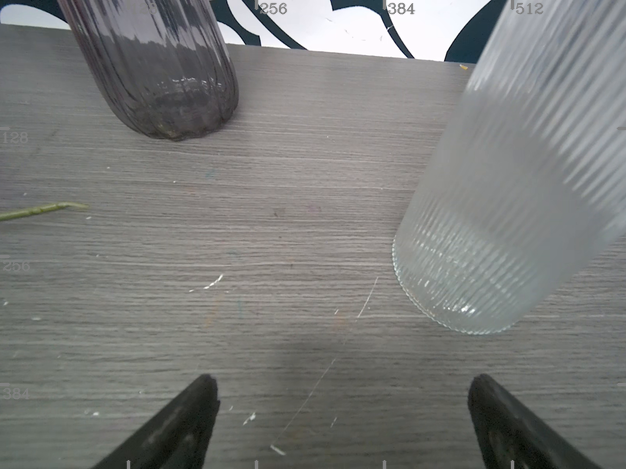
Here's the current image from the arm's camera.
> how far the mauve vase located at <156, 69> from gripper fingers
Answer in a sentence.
Distance from the claw tips to the mauve vase located at <156, 69> is estimated at 231mm.
